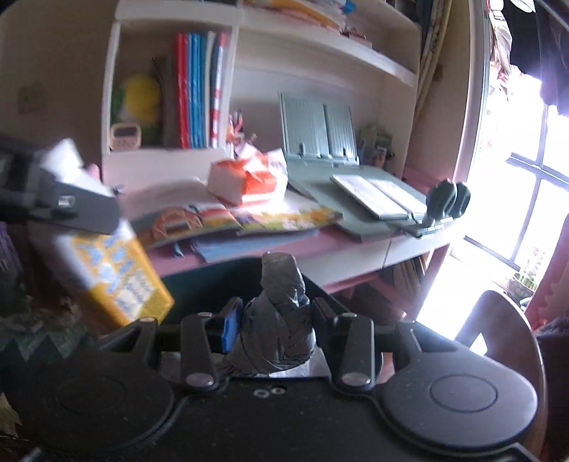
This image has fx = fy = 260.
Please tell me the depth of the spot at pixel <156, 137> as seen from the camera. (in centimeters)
Depth: 55.1 centimeters.
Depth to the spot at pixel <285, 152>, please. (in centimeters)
It's 73.1 centimeters away.
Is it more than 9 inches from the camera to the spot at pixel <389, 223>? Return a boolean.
True
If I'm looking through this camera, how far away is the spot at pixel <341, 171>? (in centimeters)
It's roughly 73.5 centimeters from the lens.
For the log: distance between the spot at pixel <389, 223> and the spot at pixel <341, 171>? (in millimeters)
It comes to 289 millimeters.
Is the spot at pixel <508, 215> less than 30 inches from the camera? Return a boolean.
False
